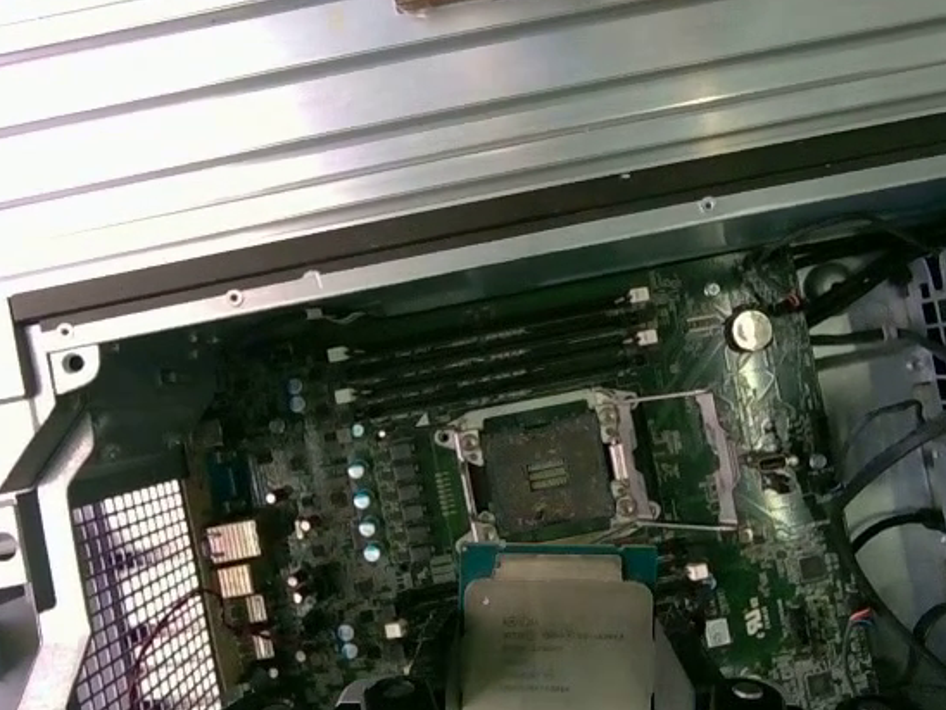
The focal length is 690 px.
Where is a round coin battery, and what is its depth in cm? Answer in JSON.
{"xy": [748, 329], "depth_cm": 34.1}
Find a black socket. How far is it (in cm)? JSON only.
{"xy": [546, 475], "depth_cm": 34.2}
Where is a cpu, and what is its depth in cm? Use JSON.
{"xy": [554, 655], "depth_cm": 15.3}
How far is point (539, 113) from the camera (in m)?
0.370
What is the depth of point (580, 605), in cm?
15.3
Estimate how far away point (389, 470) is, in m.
0.344
